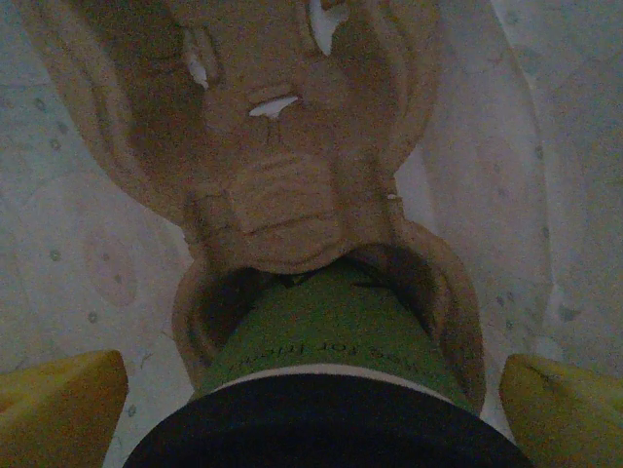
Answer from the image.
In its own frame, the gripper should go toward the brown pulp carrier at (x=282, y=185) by 10 millimeters left and 32 millimeters up.
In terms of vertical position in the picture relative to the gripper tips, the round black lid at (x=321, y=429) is further down.
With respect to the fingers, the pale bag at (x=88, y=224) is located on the left.
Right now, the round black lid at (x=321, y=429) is 37 millimeters from the gripper tips.
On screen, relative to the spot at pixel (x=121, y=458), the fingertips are higher.
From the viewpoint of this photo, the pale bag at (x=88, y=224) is 169 millimeters away.
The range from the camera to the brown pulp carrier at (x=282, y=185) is 119 millimeters.
